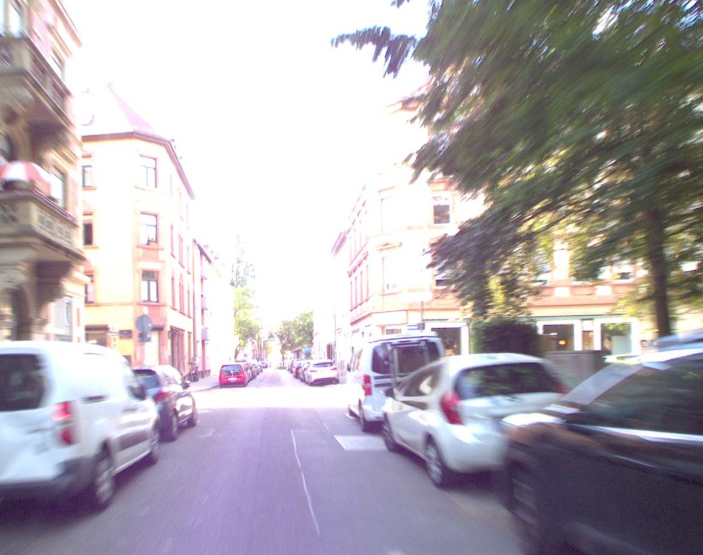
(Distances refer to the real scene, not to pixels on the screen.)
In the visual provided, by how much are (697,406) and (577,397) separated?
1.04 m

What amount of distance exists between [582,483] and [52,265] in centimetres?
1422

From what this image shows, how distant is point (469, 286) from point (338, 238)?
112 feet

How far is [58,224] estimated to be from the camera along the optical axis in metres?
13.7

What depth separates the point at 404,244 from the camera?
32647 millimetres

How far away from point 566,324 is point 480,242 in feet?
71.2

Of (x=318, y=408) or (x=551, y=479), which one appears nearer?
(x=551, y=479)

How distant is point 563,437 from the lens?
406 centimetres

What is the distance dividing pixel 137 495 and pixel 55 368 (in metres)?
1.86

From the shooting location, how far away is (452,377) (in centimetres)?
701

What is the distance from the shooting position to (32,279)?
14022 millimetres

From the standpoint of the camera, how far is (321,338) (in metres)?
70.7

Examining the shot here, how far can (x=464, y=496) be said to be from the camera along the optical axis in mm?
6380

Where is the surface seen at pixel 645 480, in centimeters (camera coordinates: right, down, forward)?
(157, 111, 335)

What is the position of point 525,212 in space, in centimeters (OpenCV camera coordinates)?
(353, -127, 1336)

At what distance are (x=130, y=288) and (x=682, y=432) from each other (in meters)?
31.9

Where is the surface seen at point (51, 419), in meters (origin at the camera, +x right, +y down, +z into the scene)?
(-2.82, 1.29, 5.01)

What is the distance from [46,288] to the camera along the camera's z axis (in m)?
14.4

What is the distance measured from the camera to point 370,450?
9.33m

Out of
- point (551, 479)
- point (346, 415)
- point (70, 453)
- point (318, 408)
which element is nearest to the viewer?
point (551, 479)

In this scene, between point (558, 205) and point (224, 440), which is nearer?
point (224, 440)

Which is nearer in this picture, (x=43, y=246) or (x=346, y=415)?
(x=43, y=246)

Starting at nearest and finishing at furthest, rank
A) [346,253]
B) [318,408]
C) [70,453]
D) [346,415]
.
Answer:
[70,453] < [346,415] < [318,408] < [346,253]
